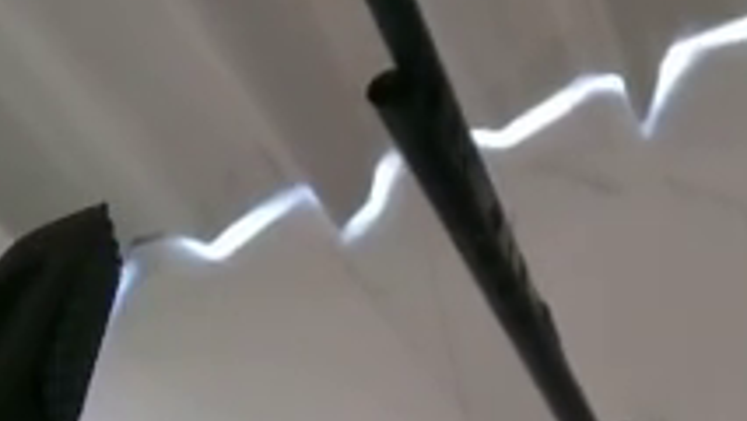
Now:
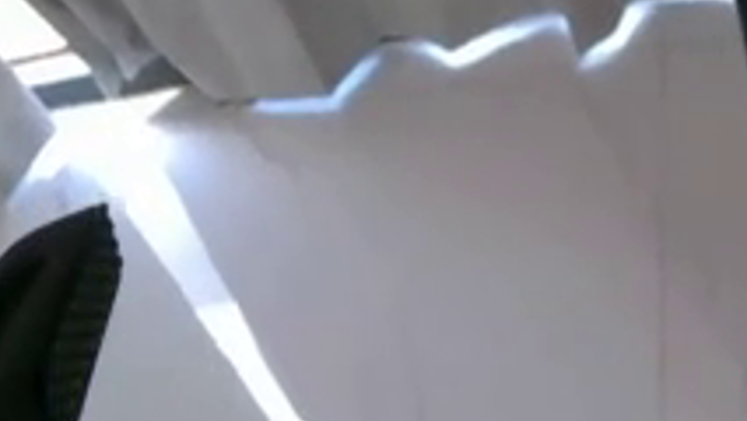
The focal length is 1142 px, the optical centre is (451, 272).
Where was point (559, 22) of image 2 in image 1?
[309, 197]
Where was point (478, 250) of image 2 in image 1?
out of view
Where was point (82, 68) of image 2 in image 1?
out of view
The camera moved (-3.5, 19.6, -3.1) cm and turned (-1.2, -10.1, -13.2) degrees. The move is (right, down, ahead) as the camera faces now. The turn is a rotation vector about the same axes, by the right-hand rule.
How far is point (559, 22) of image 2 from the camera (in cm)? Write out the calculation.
In image 1: (309, 197)
Lens distortion: small
Corrected for the turn = (309, 197) rotated by (1.2, 10.1, 13.2) degrees = (533, 166)
Disparity in y = 166 − 22 = 144 px
Pixels from centre = 166 − 272 = -106 px
Depth = (focal length × move down − pixels from centre × move ahead) / disparity = (1142 × 19.6 − (-106) × (-3.1)) / 144 = (22383.2 − 328.6) / 144 = 22054.6 / 144 = 153.2 cm
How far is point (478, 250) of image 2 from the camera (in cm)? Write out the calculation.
In image 1: out of view, so can't triangulate
Estimated depth ≈ 137.9 cm
